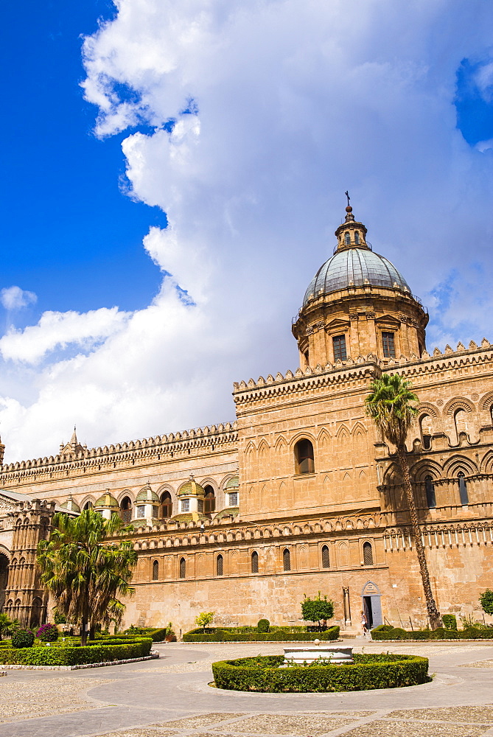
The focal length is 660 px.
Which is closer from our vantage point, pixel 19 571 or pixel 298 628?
pixel 298 628

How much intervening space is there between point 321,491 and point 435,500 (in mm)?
7870

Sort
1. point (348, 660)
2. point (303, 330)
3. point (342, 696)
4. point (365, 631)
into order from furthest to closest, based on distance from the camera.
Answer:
point (303, 330)
point (365, 631)
point (348, 660)
point (342, 696)

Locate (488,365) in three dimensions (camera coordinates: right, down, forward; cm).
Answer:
(1341, -14, 3631)

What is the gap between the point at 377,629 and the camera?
27.2m

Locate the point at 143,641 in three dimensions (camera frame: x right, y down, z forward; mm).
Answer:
(-3887, 10288, 24734)

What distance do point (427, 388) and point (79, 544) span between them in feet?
69.6

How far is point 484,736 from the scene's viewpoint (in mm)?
8398

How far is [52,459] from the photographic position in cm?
5562

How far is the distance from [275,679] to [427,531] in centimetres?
1881

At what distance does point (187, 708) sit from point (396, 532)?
820 inches

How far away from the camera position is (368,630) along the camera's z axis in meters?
29.9

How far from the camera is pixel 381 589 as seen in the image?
30.5 metres

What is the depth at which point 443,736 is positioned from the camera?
848 cm

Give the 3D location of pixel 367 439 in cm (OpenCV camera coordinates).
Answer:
(675, 397, 3669)

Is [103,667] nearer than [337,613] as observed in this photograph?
Yes

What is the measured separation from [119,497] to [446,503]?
28183 mm

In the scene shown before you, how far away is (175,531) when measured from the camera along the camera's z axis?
42406mm

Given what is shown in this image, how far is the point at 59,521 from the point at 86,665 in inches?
289

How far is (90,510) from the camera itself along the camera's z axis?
2833 centimetres

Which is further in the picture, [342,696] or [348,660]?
[348,660]

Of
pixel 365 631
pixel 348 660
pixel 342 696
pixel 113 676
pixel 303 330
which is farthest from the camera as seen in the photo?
pixel 303 330

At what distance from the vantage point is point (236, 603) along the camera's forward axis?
3434cm
